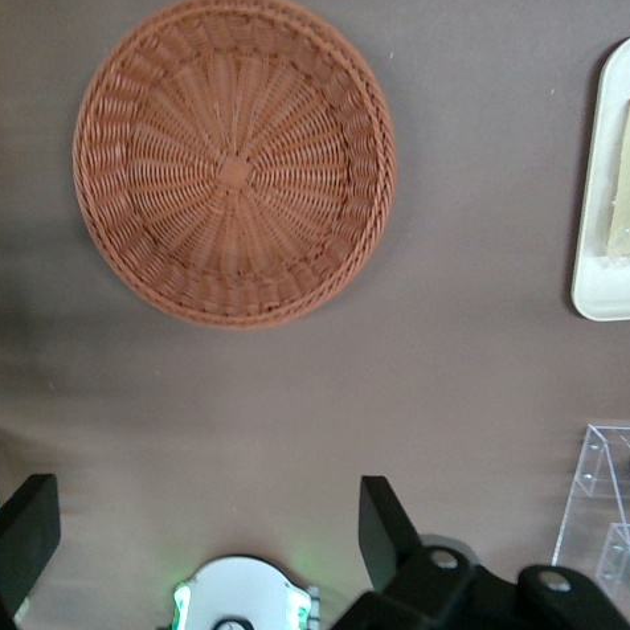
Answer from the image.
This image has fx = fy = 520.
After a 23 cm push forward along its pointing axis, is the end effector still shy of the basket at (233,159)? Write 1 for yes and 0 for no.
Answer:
1
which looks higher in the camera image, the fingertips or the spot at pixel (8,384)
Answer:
the spot at pixel (8,384)
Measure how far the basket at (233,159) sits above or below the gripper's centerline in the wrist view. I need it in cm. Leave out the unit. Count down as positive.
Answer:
-14.9
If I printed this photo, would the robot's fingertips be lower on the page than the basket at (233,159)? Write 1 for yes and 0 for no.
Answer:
1
